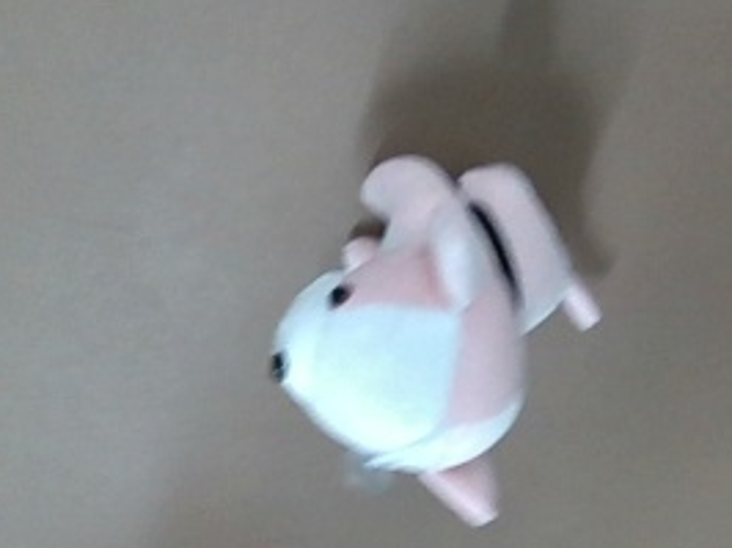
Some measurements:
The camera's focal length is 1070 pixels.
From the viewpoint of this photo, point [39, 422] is 680 mm away.
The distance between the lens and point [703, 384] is 640 mm.
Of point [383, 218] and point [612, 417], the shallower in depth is point [383, 218].
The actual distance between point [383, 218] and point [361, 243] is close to 24 mm.
